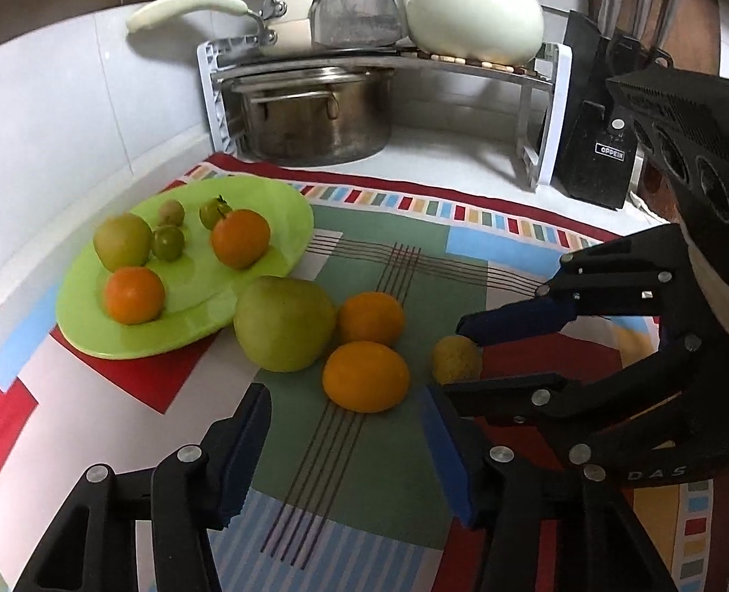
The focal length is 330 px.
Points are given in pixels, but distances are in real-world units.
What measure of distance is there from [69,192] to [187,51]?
0.23m

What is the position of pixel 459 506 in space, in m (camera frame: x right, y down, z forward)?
(0.024, 0.051, 0.067)

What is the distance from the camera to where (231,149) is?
38.1 centimetres

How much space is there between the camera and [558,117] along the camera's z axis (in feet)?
0.81

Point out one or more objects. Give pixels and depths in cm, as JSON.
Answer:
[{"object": "large green apple", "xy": [283, 323], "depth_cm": 14.0}, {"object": "green plate", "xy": [170, 339], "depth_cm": 15.7}]

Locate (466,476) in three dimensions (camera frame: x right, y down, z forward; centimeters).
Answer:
(2.5, 4.3, 6.8)

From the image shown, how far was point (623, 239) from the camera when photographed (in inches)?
5.00

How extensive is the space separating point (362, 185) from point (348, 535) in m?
0.30

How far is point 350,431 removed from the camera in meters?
0.14

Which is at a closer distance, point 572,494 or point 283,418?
point 572,494

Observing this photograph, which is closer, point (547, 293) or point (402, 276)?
point (547, 293)

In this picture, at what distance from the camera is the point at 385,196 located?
0.991ft

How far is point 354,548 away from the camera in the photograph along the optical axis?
10.4 centimetres

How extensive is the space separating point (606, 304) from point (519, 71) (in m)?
0.27

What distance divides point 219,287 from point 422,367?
0.14 metres

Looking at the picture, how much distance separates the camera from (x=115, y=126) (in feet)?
0.78

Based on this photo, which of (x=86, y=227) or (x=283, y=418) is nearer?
(x=283, y=418)

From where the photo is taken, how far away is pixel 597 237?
0.27 metres
